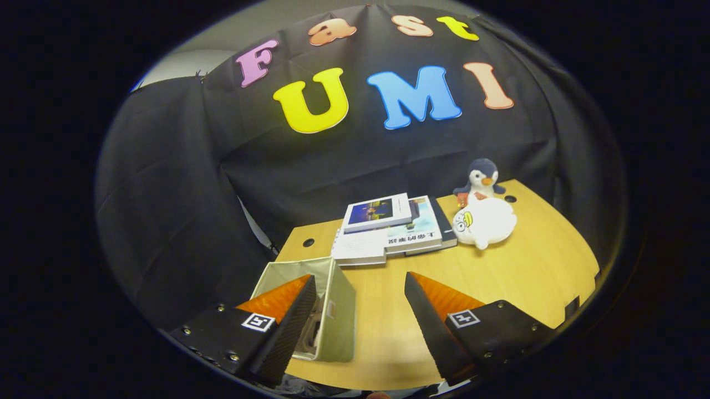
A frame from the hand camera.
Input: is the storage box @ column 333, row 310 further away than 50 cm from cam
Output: no
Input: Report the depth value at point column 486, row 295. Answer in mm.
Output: About 302 mm.
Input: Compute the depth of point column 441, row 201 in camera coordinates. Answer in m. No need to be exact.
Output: Its depth is about 0.71 m.
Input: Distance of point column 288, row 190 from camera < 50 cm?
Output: no
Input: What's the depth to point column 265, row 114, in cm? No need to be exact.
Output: Looks like 67 cm.
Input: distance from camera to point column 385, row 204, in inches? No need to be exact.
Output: It's roughly 25 in from the lens.
